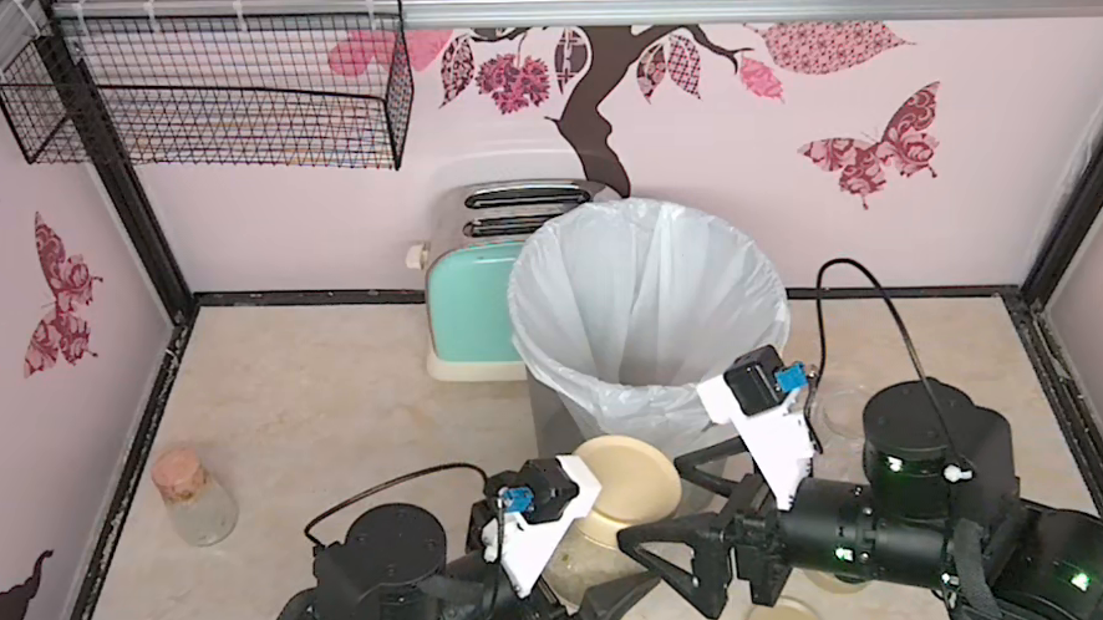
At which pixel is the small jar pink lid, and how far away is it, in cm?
(198, 502), 93.8 cm
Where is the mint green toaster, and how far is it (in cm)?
(469, 273), 102.5 cm
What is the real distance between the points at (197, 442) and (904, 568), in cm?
86.2
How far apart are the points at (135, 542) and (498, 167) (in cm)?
60.5
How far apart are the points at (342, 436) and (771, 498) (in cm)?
68.0
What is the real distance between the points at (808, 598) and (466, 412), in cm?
45.4
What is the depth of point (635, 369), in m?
1.04
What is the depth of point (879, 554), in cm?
52.1
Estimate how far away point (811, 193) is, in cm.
117.4
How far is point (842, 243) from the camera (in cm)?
118.1
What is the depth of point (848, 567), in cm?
53.3
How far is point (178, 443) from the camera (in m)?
1.08
